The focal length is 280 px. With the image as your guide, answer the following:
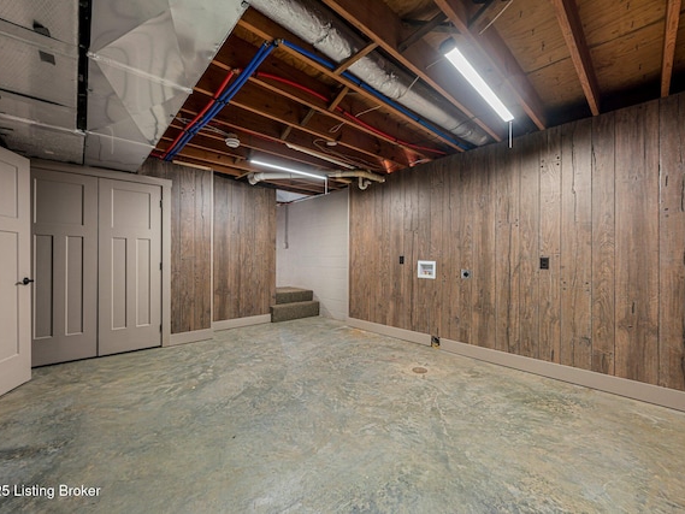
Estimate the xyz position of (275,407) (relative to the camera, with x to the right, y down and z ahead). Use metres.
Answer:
(-0.54, 1.21, 2.26)

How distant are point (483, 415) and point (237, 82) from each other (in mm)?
3158

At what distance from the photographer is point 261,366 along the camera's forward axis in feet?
10.2

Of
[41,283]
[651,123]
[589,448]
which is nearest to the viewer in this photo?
[589,448]

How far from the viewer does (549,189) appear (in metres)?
2.82

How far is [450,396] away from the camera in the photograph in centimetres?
242

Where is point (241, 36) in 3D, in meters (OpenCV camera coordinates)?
(-0.72, -1.58, 2.02)

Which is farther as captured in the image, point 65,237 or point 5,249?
point 65,237

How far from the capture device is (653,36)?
5.87ft

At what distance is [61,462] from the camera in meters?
1.68

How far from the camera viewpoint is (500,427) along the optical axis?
6.46 ft

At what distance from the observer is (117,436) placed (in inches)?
75.4

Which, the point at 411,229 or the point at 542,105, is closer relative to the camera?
the point at 542,105

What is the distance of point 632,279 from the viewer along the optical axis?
94.2 inches

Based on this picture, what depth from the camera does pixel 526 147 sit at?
9.74 feet

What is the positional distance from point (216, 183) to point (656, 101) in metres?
5.24

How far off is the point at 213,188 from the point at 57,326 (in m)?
2.56

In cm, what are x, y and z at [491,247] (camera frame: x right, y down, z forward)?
(176, -11, 323)

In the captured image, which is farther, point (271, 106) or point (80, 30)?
point (271, 106)

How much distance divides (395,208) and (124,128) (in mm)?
3299

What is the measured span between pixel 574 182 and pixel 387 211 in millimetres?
2373

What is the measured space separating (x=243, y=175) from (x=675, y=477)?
5272 millimetres

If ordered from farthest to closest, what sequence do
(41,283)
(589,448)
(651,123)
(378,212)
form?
(378,212), (41,283), (651,123), (589,448)
